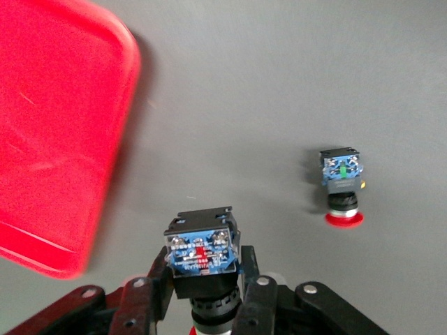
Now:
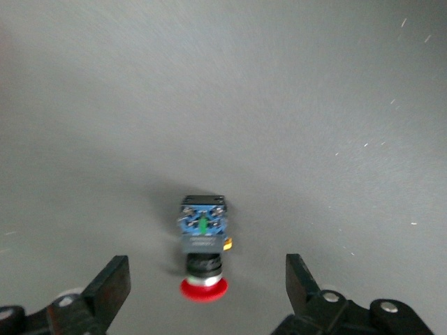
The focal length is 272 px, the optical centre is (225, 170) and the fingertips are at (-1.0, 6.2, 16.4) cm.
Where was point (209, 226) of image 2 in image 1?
[347, 171]
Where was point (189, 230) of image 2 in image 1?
[333, 176]
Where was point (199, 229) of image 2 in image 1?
[340, 175]
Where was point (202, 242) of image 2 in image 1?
[344, 184]
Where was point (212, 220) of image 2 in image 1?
[350, 167]
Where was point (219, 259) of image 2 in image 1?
[355, 196]
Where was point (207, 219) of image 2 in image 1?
[346, 166]
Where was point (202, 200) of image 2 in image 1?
[339, 153]
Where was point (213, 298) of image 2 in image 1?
[354, 225]
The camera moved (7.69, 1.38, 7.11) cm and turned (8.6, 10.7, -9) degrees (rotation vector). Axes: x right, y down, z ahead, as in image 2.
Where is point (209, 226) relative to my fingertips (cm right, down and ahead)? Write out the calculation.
Same point in image 1: (347, 171)
Lens distortion: small
With the camera's turn undone = (347, 171) rotated by (-8.6, -10.7, 9) degrees = (287, 225)
Shift in x = 287 - 209 = 78 px
Pixels from centre = 287 - 225 = 62 px
Depth = (focal length * move right - pixels from centre * move ahead) / shift = (272 * 7.69 - 62 * 7.11) / 78 = (2091.68 - 440.82) / 78 = 1650.86 / 78 = 21.2 cm
Right of the camera = (x - centre x) * depth / focal length = (209 - 225) * 21.2 / 272 = -1.2 cm
Down from the camera = (y - centre y) * depth / focal length = (226 - 170) * 21.2 / 272 = 4.4 cm
Offset = (right, down, depth) - fingertips = (-1.2, 4.4, 21.2) - (-1.0, 6.2, 16.4) = (-0.2, -1.8, 4.8) cm
Between the fingers? no
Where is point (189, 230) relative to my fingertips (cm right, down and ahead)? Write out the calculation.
Same point in image 1: (333, 176)
Lens distortion: small
With the camera's turn undone = (333, 176) rotated by (-8.6, -10.7, 9) degrees = (274, 228)
Shift in x = 274 - 189 = 85 px
Pixels from centre = 274 - 225 = 49 px
Depth = (focal length * move right - pixels from centre * move ahead) / shift = (272 * 7.69 - 49 * 7.11) / 85 = (2091.68 - 348.39) / 85 = 1743.29 / 85 = 20.5 cm
Right of the camera = (x - centre x) * depth / focal length = (189 - 225) * 20.5 / 272 = -2.7 cm
Down from the camera = (y - centre y) * depth / focal length = (230 - 170) * 20.5 / 272 = 4.5 cm
Offset = (right, down, depth) - fingertips = (-2.7, 4.5, 20.5) - (-1.0, 6.2, 16.4) = (-1.7, -1.7, 4.1) cm
Between the fingers? no
